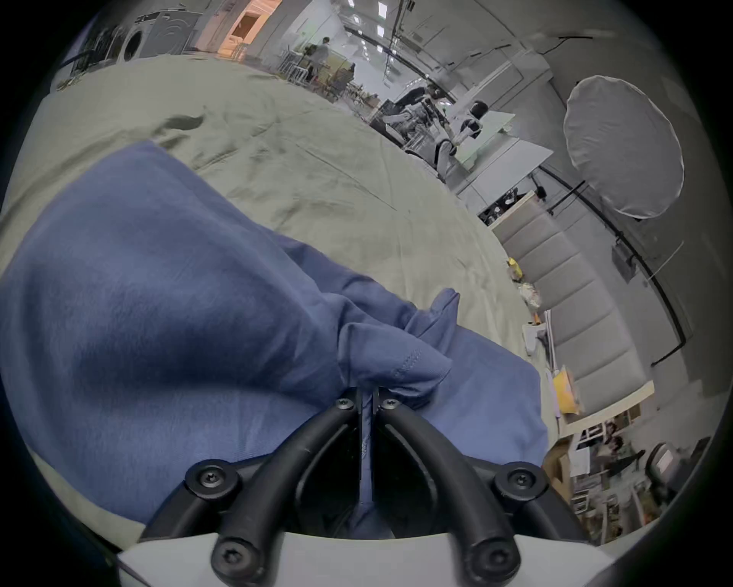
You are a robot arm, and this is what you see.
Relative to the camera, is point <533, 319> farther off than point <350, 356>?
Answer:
Yep
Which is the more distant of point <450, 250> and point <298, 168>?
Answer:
Point <450, 250>
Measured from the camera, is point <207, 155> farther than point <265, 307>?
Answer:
Yep
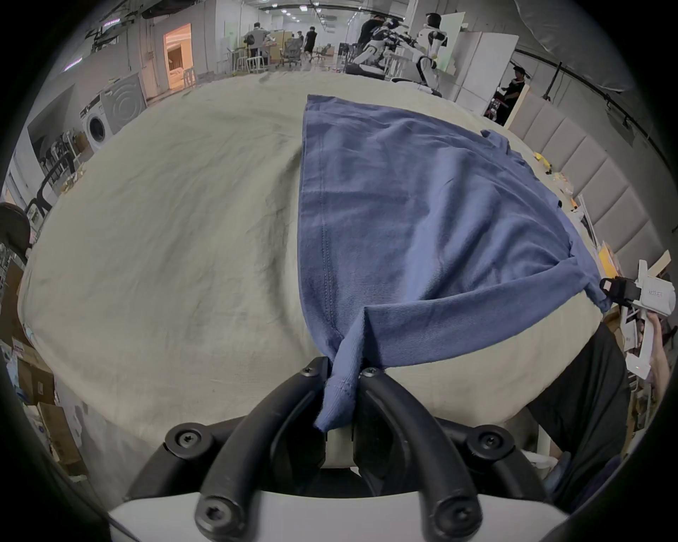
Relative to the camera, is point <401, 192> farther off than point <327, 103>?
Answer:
Nope
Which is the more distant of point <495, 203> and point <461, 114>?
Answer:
Point <461, 114>
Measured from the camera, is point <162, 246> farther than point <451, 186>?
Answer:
Nope
